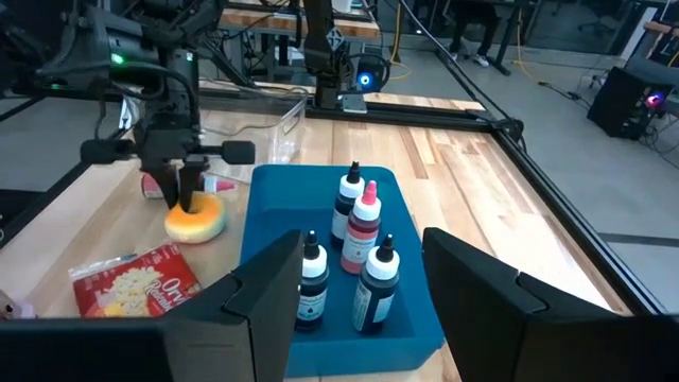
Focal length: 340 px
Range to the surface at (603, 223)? 198 centimetres
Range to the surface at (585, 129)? 309 centimetres
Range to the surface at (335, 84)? 71 centimetres
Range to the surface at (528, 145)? 270 centimetres
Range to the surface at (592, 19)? 439 centimetres
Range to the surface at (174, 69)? 37 centimetres
